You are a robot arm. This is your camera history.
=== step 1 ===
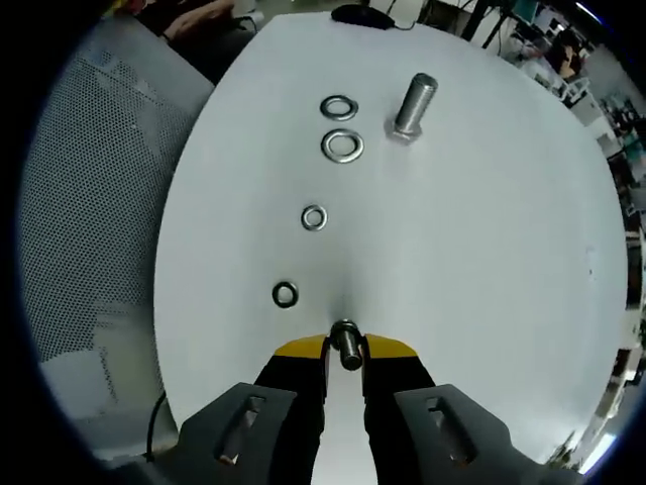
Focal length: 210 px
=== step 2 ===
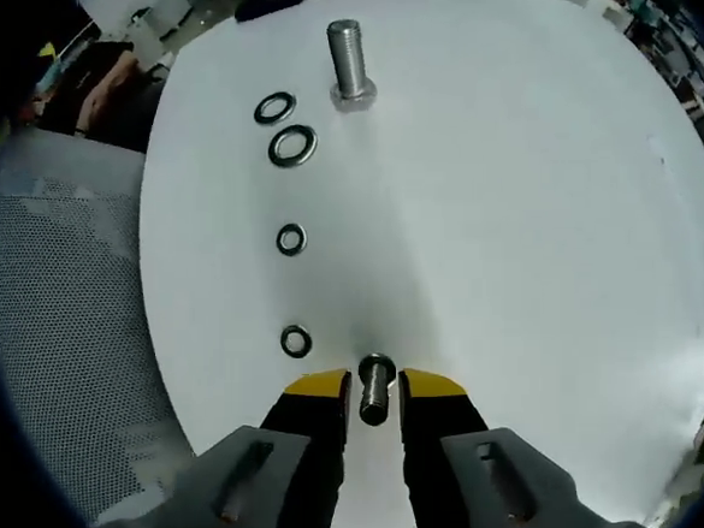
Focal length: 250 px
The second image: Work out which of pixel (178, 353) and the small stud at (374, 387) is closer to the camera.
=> the small stud at (374, 387)
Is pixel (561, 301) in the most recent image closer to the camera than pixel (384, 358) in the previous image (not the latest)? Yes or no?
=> no
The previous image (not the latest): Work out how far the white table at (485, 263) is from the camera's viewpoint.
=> 6.0 inches
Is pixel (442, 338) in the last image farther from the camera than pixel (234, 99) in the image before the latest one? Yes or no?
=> no
